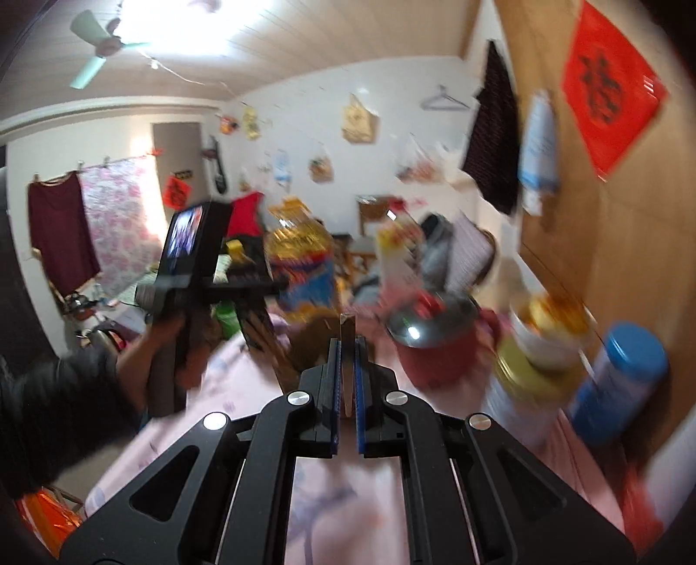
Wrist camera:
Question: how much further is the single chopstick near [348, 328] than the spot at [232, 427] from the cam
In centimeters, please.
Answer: 5.9 cm

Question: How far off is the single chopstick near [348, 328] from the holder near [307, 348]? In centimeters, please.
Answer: 30.6 cm

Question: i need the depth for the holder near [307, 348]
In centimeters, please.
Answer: 41.2 cm

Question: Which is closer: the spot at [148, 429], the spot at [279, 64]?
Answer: the spot at [148, 429]

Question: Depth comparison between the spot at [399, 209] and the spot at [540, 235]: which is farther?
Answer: the spot at [540, 235]

